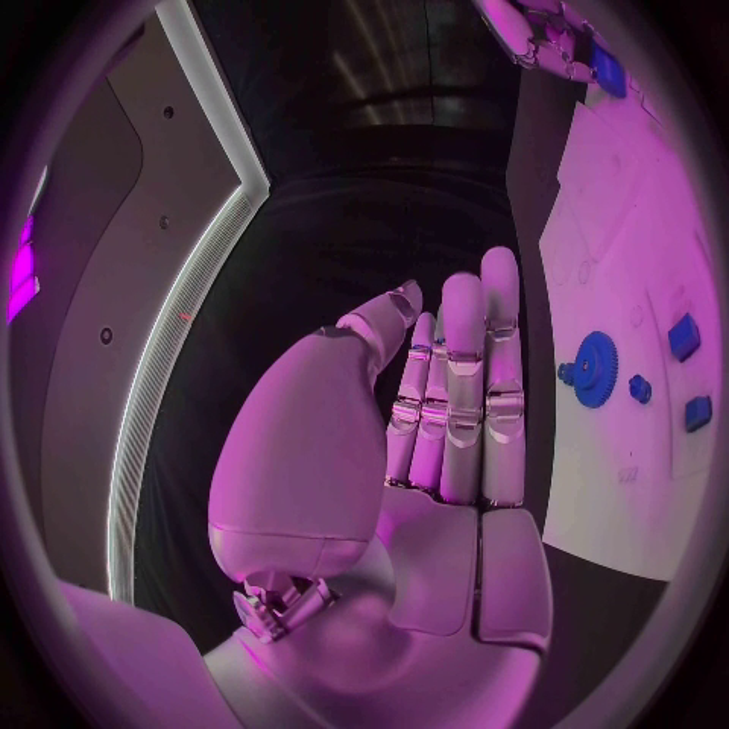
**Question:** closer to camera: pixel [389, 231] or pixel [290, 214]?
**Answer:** pixel [389, 231]

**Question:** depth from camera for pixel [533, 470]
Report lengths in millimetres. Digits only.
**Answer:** 230

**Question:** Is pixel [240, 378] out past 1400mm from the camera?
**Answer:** no

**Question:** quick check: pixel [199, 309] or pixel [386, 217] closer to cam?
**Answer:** pixel [386, 217]

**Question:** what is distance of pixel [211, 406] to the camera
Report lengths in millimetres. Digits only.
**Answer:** 818

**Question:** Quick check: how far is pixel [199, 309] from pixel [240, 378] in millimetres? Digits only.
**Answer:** 769

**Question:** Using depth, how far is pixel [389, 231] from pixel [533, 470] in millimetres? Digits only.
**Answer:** 880

